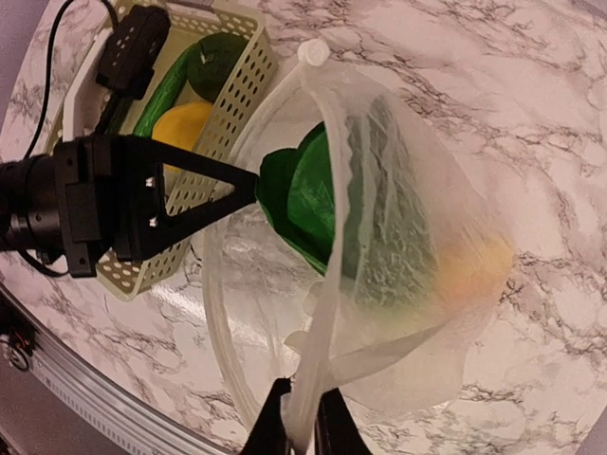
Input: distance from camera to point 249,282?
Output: Its depth is about 33.8 cm.
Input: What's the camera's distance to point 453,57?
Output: 28.2 cm, roughly.
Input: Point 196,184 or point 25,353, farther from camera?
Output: Point 25,353, it's more distant.
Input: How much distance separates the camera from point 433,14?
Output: Its depth is about 28.3 cm.
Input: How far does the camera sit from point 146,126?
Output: I'd estimate 33.0 cm.
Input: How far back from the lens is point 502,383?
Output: Depth: 28.3 cm.
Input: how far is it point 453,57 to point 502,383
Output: About 35.5 cm apart.
